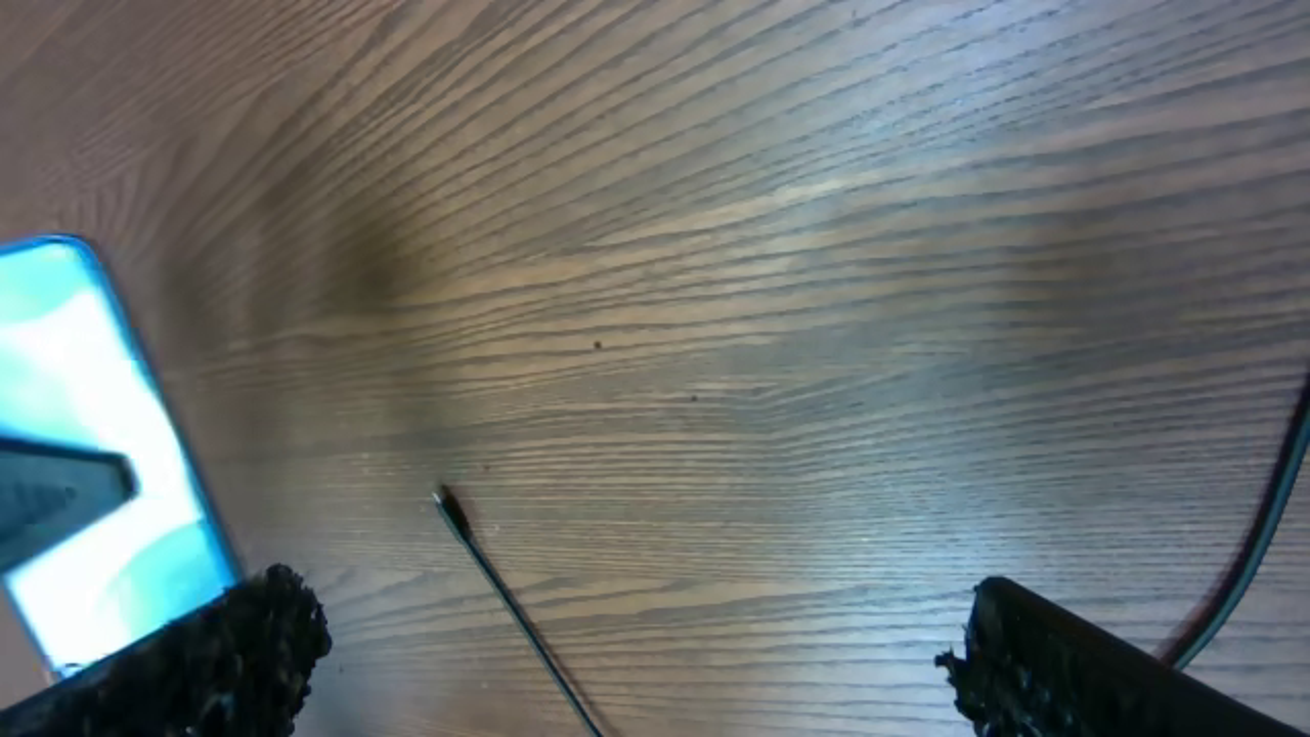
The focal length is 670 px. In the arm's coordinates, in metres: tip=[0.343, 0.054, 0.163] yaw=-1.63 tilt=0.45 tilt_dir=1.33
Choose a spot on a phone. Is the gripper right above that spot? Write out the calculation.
Phone: pixel (119, 576)
Going straight down, the gripper lands at: (854, 314)
Error right in the picture ≈ -0.193 m
Error up in the picture ≈ -0.070 m
Picture right, in the arm's axes = (cos(yaw), sin(yaw)) = (cos(-1.63), sin(-1.63)) = (-0.059, -0.998)
Picture up, in the arm's axes = (-sin(yaw), cos(yaw)) = (0.998, -0.059)
Move = error right × picture right + error up × picture up = -0.193 × (-0.059, -0.998) + (-0.070) × (0.998, -0.059) = (-0.058, 0.197) m
Goal = tip + move = (0.343, 0.054) + (-0.058, 0.197) = (0.285, 0.251) m
Length of the move = √((-0.058)² + 0.197²) = 0.205 m
Lined up (within 0.02 m)? 0.205 ≥ 0.02, so no
